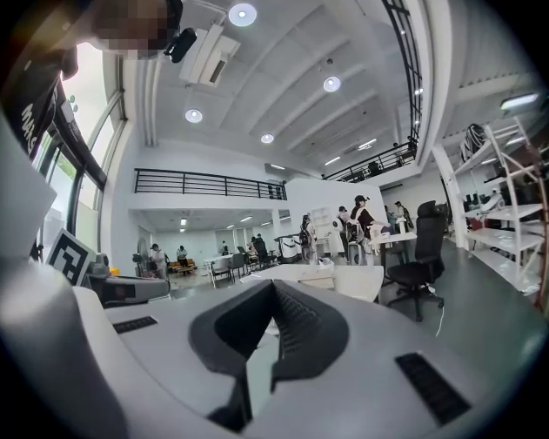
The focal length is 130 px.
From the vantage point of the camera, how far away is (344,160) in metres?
7.155

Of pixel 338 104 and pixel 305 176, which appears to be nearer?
pixel 338 104

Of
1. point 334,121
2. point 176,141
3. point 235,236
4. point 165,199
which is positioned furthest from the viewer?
point 235,236

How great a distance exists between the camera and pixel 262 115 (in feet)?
14.448

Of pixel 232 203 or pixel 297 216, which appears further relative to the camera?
pixel 297 216

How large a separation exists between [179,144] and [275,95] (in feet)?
12.739

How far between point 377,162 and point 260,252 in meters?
5.985

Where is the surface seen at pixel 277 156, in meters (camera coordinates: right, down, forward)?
(0.183, -3.328, 6.450)

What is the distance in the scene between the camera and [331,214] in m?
4.444

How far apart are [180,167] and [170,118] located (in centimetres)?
209.3

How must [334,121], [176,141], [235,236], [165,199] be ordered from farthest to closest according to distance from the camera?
[235,236] → [334,121] → [176,141] → [165,199]

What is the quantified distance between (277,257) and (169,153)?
536.1cm

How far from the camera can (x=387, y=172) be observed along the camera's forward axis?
3.781 m

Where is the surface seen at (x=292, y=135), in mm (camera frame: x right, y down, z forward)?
(909, -4172, 5761)

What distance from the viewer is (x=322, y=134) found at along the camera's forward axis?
18.316ft

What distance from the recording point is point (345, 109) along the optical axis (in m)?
3.927

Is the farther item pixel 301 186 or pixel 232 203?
pixel 301 186

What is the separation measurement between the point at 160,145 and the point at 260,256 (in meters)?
5.184

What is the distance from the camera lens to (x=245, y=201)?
4879mm

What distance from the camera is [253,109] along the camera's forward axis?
13.309 feet

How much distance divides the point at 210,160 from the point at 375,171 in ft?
21.994

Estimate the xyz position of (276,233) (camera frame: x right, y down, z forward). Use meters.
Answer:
(0.075, 0.585, 5.630)

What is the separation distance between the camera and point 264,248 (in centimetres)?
445.6
